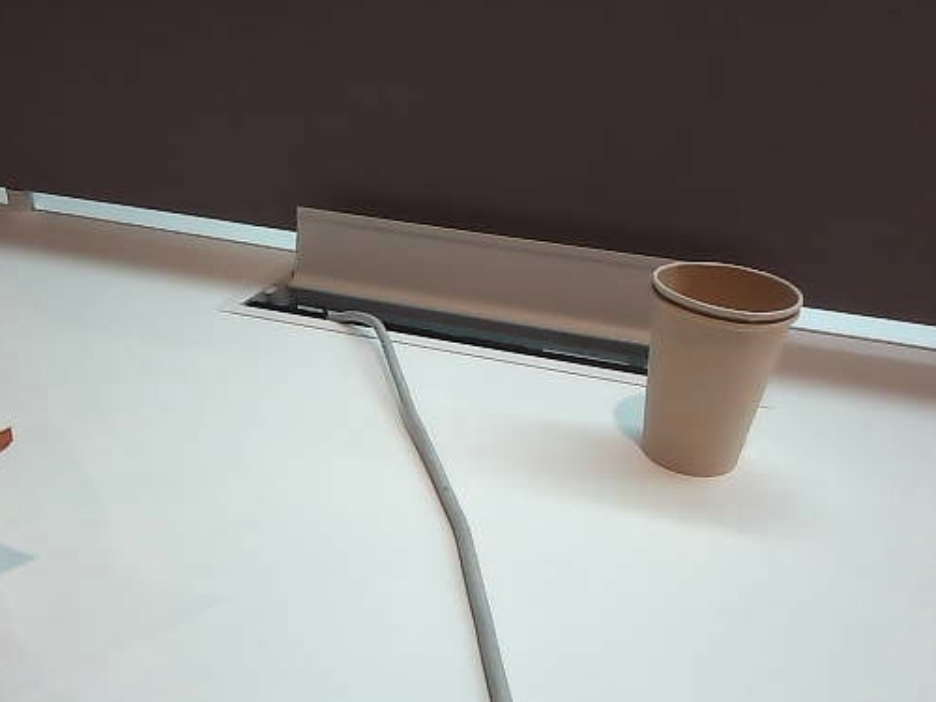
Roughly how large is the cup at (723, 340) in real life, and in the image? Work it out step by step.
Physical size ~ 11.4 cm
Opposite edges: (716, 474), (728, 265)
Size in the image = sqrt((728 - 716)**2 + (474 - 265)**2) = 209 px
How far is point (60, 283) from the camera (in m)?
0.662
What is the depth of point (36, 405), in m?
0.486
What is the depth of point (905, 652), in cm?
34.6
